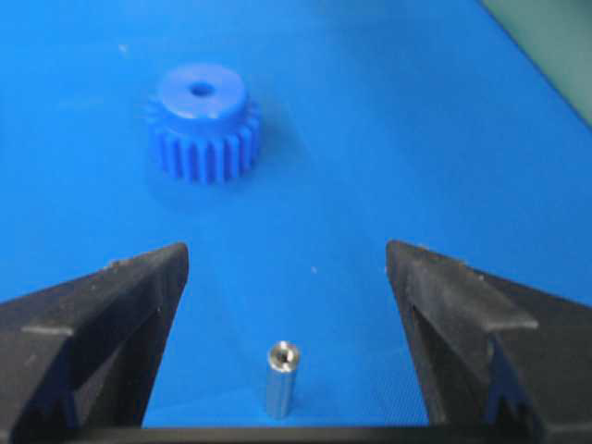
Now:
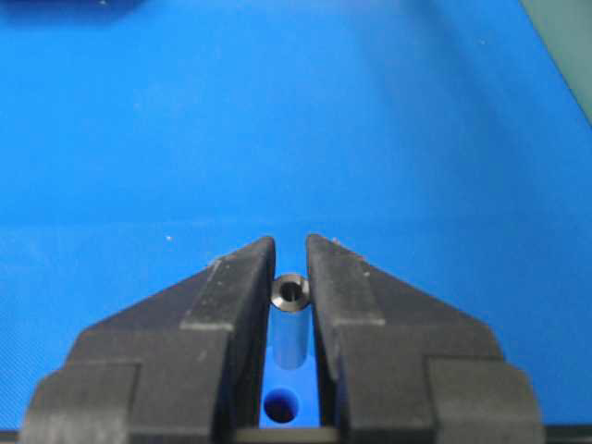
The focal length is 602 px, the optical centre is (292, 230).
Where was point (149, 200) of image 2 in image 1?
[105, 45]
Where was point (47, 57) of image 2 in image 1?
out of view
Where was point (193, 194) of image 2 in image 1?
[138, 40]
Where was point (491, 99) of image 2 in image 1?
out of view
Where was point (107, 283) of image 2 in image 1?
[77, 89]
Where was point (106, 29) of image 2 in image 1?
out of view
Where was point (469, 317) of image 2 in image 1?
on the gripper
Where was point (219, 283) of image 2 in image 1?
on the gripper
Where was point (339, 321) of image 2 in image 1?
on the gripper
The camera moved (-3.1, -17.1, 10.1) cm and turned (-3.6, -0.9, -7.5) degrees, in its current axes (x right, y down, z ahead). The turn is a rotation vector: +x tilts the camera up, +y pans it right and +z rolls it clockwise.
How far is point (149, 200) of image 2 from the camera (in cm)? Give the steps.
In image 1: (105, 45)
Lens distortion: small
Corrected for the turn = (105, 45) rotated by (3.6, 0.9, 7.5) degrees = (140, -19)
Shift in y = -19 − 200 = -219 px
Pixels from centre = -19 − 230 = -249 px
Depth = (focal length × move down − pixels from centre × move ahead) ÷ shift = (602 × (-17.1) − (-249) × 10.1) ÷ (-219) = (-10294.2 − (-2514.9)) ÷ (-219) = -7779.3 ÷ (-219) = 35.5 cm
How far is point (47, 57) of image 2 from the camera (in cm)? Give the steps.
In image 1: out of view, so can't triangulate
Depth by eye ≈ 42.1 cm
